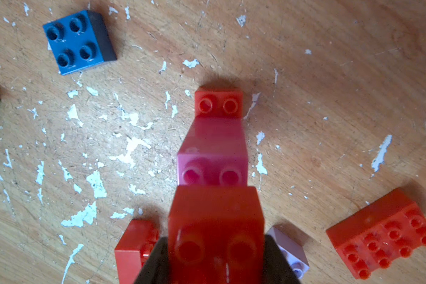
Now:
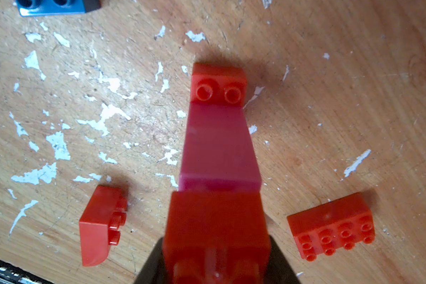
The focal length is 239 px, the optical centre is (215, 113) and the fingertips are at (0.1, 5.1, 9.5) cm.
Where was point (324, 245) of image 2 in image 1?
[373, 254]
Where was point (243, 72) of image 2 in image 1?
[237, 84]
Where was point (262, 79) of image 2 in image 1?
[256, 86]
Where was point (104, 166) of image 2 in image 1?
[135, 198]
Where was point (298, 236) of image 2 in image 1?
[340, 248]
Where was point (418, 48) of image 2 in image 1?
[395, 22]
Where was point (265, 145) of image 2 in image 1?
[277, 150]
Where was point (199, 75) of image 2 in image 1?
[199, 93]
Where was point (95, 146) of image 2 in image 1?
[125, 179]
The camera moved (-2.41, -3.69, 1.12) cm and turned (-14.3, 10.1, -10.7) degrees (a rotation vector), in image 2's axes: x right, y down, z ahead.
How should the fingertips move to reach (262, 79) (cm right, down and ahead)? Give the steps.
Same point in image 1: (256, 86)
Lens distortion: small
With the camera's turn undone = (256, 86) rotated by (14.3, -10.1, 10.7) degrees = (225, 28)
Parallax in y = 28 − 79 = -51 px
Pixels from centre = 28 − 113 = -85 px
Depth = (focal length × move down − pixels from centre × move ahead) / parallax = (239 × (-3.69) − (-85) × 1.12) / (-51) = (-881.91 − (-95.2)) / (-51) = -786.71 / (-51) = 15.4 cm
Right of the camera ≈ 3.0 cm
Down from the camera ≈ -2.0 cm
Offset = (right, down, depth) − fingertips = (3.0, -2.0, 15.4) − (0.1, 5.1, 9.5) = (2.9, -7.1, 5.9) cm
Between the fingers? no
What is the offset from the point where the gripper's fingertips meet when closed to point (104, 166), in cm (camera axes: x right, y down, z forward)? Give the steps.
Same point in image 1: (135, 198)
Lens distortion: small
With the camera's turn undone = (135, 198) rotated by (14.3, -10.1, 10.7) degrees = (80, 119)
Parallax in y = 119 − 166 = -47 px
Pixels from centre = 119 − 113 = 6 px
Depth = (focal length × move down − pixels from centre × move ahead) / parallax = (239 × (-3.69) − 6 × 1.12) / (-47) = (-881.91 − 6.72) / (-47) = -888.63 / (-47) = 18.9 cm
Right of the camera ≈ -8.8 cm
Down from the camera ≈ 3.9 cm
Offset = (right, down, depth) − fingertips = (-8.8, 3.9, 18.9) − (0.1, 5.1, 9.5) = (-8.9, -1.2, 9.4) cm
Between the fingers? no
